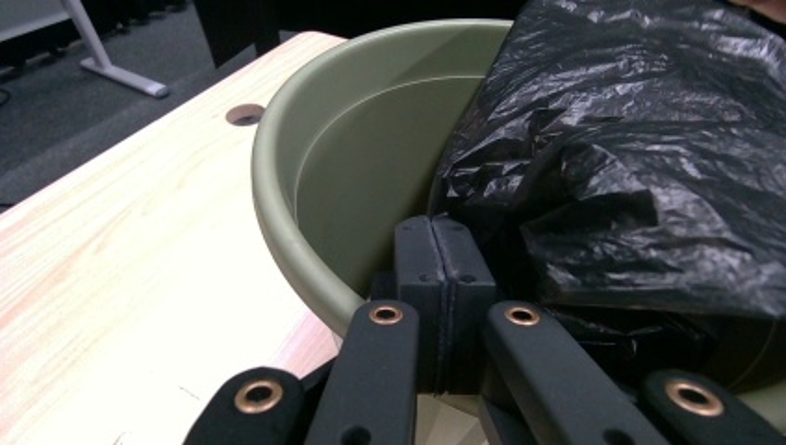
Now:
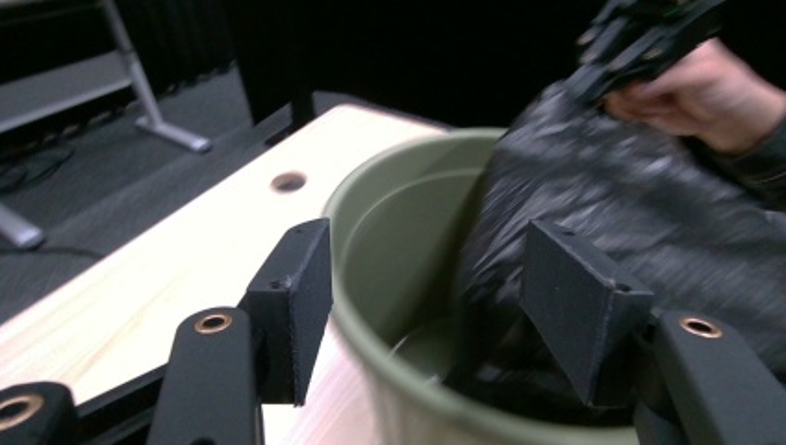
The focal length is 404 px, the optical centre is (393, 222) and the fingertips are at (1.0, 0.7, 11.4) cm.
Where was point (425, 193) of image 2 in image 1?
[409, 103]
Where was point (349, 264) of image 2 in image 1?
[305, 184]
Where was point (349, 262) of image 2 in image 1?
[307, 186]
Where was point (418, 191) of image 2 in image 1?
[400, 100]
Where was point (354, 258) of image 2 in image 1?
[313, 179]
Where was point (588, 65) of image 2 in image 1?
out of view
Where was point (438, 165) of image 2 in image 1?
[427, 66]
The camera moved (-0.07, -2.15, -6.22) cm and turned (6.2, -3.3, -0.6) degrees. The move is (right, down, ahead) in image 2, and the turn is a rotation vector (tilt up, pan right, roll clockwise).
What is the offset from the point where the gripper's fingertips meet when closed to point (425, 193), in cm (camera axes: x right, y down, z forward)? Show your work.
Match in image 1: (409, 103)
Lens distortion: small
With the camera's turn undone = (409, 103) rotated by (-6.2, 3.3, 0.6) degrees = (433, 149)
Disparity in y = 149 - 193 = -44 px
Pixels from centre = 149 - 222 = -73 px
Depth = (focal length * move down - pixels from centre * move ahead) / disparity = (404 * (-2.15) - (-73) * (-6.22)) / (-44) = (-868.6 - 454.06) / (-44) = -1322.66 / (-44) = 30.1 cm
Right of the camera = (x - centre x) * depth / focal length = (425 - 393) * 30.1 / 404 = 2.4 cm
Down from the camera = (y - centre y) * depth / focal length = (193 - 222) * 30.1 / 404 = -2.2 cm
Offset = (right, down, depth) - fingertips = (2.4, -2.2, 30.1) - (1.0, 0.7, 11.4) = (1.4, -2.9, 18.7) cm
Would closing now pinch that exact spot? no
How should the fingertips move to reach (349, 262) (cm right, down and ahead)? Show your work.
Match in image 1: (307, 186)
Lens distortion: small
With the camera's turn undone = (307, 186) rotated by (-6.2, 3.3, 0.6) degrees = (332, 229)
Disparity in y = 229 - 262 = -33 px
Pixels from centre = 229 - 222 = 7 px
Depth = (focal length * move down - pixels from centre * move ahead) / disparity = (404 * (-2.15) - 7 * (-6.22)) / (-33) = (-868.6 - (-43.54)) / (-33) = -825.06 / (-33) = 25.0 cm
Right of the camera = (x - centre x) * depth / focal length = (349 - 393) * 25.0 / 404 = -2.7 cm
Down from the camera = (y - centre y) * depth / focal length = (262 - 222) * 25.0 / 404 = 2.5 cm
Offset = (right, down, depth) - fingertips = (-2.7, 2.5, 25.0) - (1.0, 0.7, 11.4) = (-3.7, 1.8, 13.6) cm
Would closing now pinch that exact spot? no
